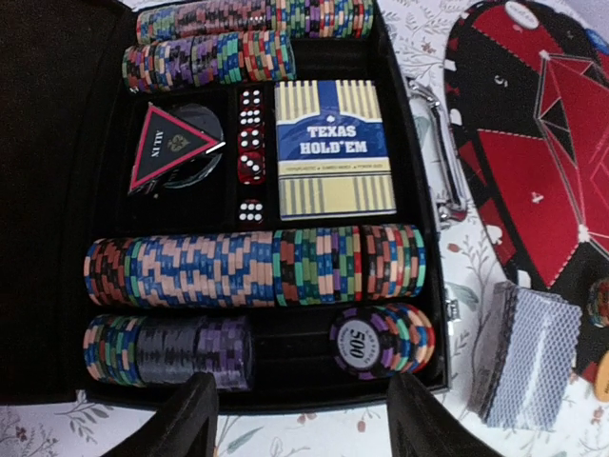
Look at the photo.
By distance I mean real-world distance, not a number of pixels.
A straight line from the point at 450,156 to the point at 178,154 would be 7in long.
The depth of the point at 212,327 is 6in.
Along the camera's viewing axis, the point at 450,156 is 8in out.
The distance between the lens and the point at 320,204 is 7in.
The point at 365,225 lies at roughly 7in from the camera.
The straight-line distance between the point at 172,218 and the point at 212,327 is 3in.
